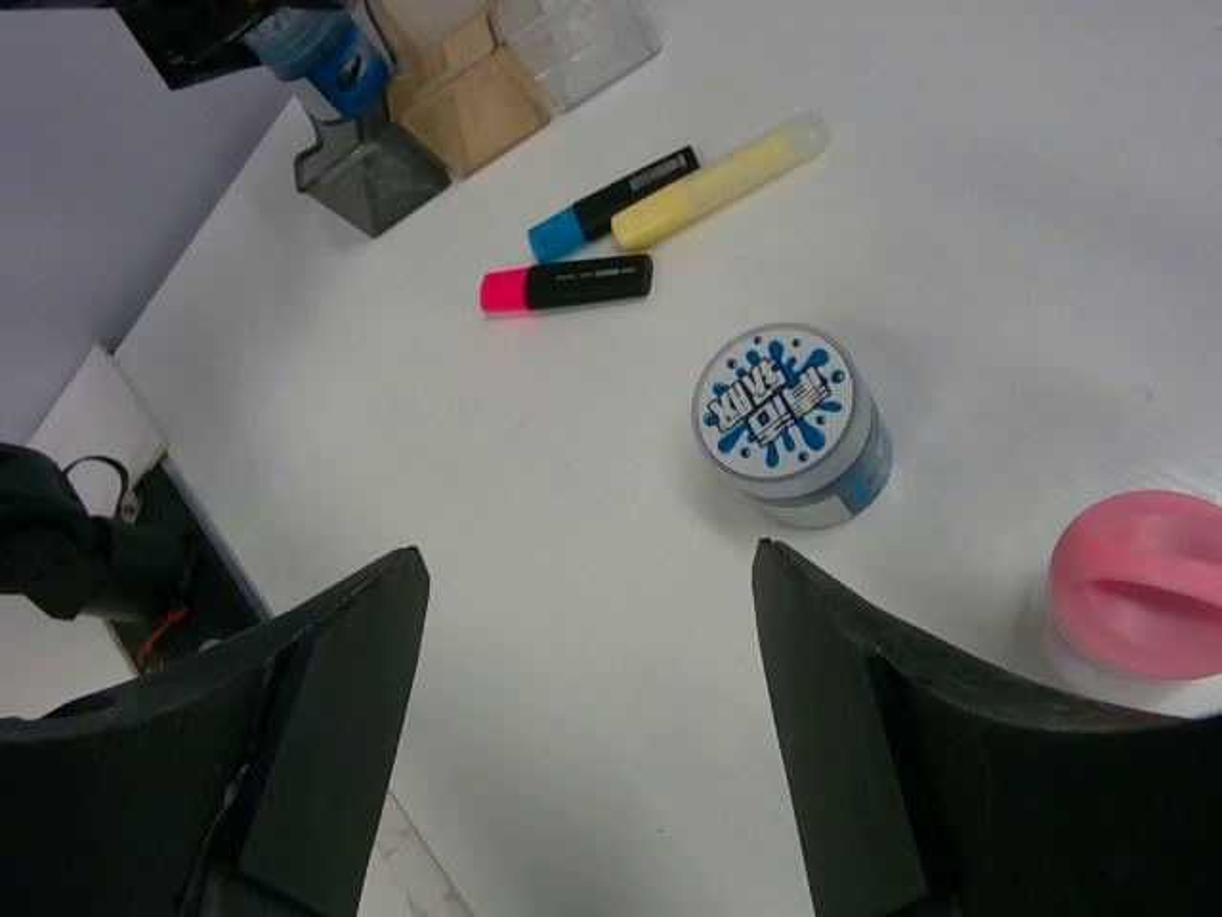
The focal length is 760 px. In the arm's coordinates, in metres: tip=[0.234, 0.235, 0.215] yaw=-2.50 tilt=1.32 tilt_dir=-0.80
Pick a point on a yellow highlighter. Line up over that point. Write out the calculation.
Yellow highlighter: at (638, 228)
Spot straight below the gripper: (821, 679)
Error right in the image ≈ -0.062 m
Error up in the image ≈ 0.232 m
Image right, in the arm's axes = (cos(yaw), sin(yaw)) = (cos(-2.50), sin(-2.50)) = (-0.801, -0.598)
Image up, in the arm's axes = (-sin(yaw), cos(yaw)) = (0.598, -0.801)
Move = error right * image right + error up * image up = -0.062 * (-0.801, -0.598) + 0.232 * (0.598, -0.801) = (0.188, -0.149) m
New position = tip + move = (0.234, 0.235) + (0.188, -0.149) = (0.422, 0.086) m
Length of the move = sqrt(0.188^2 + (-0.149)^2) = 0.240 m
Lined up before moving (within 0.02 m)? 0.240 >= 0.02, so no
